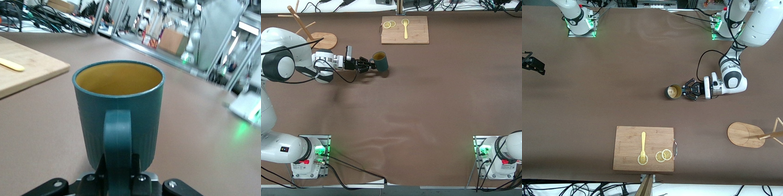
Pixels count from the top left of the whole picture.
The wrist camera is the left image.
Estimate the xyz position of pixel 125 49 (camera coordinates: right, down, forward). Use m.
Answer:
(-0.039, -0.353, 1.316)

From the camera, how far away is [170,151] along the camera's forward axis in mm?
341

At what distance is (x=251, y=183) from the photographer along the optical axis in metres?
0.35

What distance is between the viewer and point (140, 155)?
5.75 inches

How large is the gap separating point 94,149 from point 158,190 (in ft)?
0.19

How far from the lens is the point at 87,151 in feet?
0.52

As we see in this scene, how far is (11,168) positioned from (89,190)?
14.0 centimetres

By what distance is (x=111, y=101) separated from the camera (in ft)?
0.39

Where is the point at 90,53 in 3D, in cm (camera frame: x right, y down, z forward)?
(-18.0, -19.9, 80.5)

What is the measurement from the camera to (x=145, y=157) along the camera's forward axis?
153 mm

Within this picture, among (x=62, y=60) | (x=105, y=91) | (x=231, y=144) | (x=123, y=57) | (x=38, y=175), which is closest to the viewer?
(x=105, y=91)

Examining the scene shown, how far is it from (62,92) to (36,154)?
0.604ft

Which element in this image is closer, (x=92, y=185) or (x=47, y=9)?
(x=92, y=185)

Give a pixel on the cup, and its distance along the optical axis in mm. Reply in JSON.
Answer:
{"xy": [118, 103], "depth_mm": 118}

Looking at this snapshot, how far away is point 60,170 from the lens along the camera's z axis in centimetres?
21.4

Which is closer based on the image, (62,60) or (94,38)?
(62,60)

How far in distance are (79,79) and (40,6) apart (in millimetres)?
1265

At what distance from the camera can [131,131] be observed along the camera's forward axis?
5.11 inches
